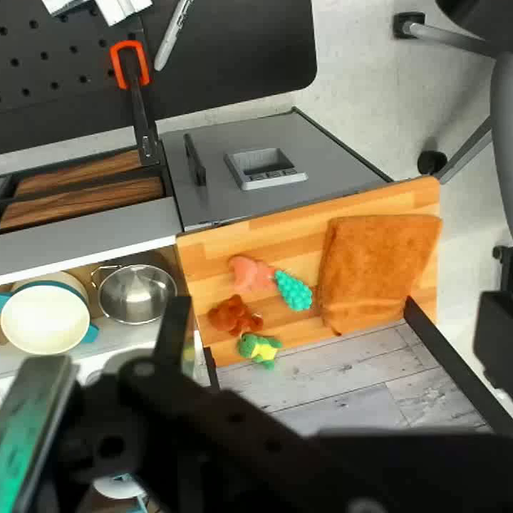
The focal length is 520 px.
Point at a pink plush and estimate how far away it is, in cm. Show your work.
Location: (253, 273)
Edges: (234, 273), (273, 273)
Span in pixels = 273 - 234 = 39 px
Actual span ~ 5.8 cm
Distance from the camera = focal length * actual span / span in pixels = 520 * 5.8 / 39 = 77.3 cm
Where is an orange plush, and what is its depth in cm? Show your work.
Location: (231, 315)
Edges: (219, 304), (246, 331)
Span in pixels = sqrt((246 - 219)**2 + (331 - 304)**2) = 38 px
Actual span ~ 5.8 cm
Distance from the camera = focal length * actual span / span in pixels = 520 * 5.8 / 38 = 79.4 cm
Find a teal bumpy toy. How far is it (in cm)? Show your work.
Location: (294, 291)
Edges: (275, 273), (308, 307)
Span in pixels = sqrt((308 - 275)**2 + (307 - 273)**2) = 47 px
Actual span ~ 7.1 cm
Distance from the camera = focal length * actual span / span in pixels = 520 * 7.1 / 47 = 78.6 cm
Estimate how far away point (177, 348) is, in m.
0.12
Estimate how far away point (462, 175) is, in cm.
140.8
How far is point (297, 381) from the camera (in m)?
0.80
